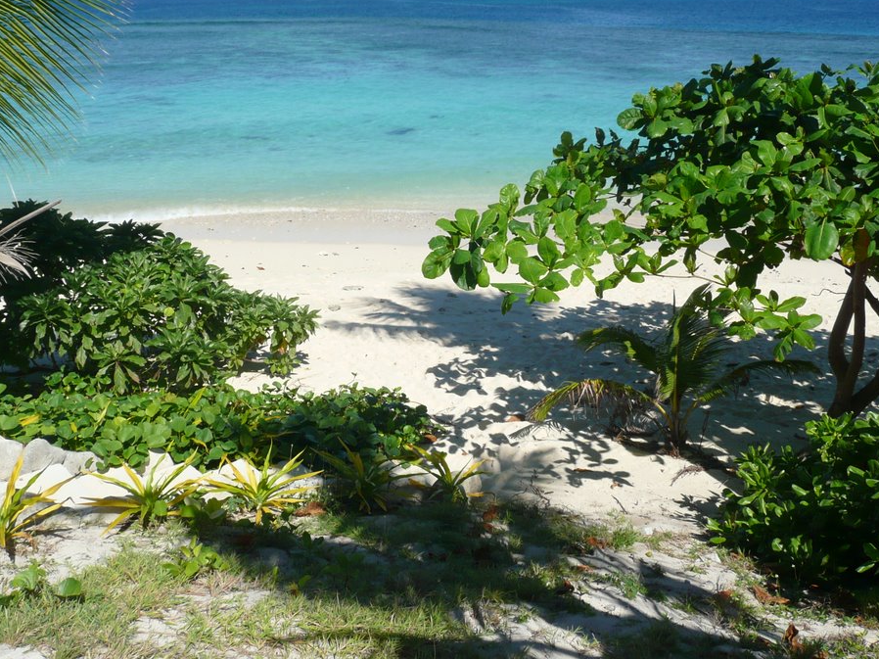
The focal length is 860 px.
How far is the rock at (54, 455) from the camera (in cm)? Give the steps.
Edge pixels: (23, 459), (99, 460)
Real span ≈ 35.9 cm
Apparent span = √((99 − 23)² + (460 − 459)²) = 76 px
Depth = focal length × real span / apparent span = 860 × 35.9 / 76 = 406.2 cm
